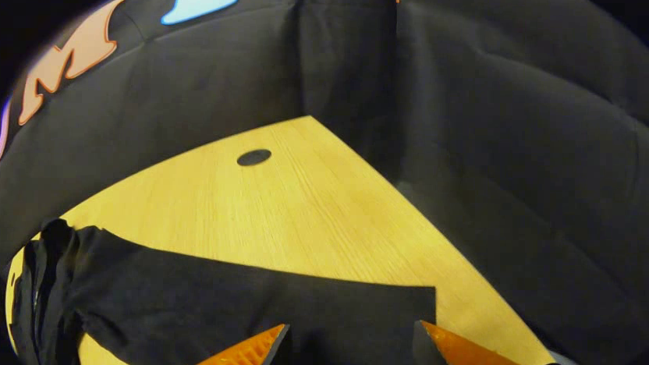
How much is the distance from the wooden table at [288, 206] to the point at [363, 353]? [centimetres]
18.3 centimetres
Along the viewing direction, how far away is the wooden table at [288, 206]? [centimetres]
27.1 centimetres
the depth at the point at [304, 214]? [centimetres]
25.6 centimetres
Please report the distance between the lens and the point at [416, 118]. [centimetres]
72.9 centimetres
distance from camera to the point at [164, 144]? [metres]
0.513 metres
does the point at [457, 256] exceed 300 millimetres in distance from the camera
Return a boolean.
false
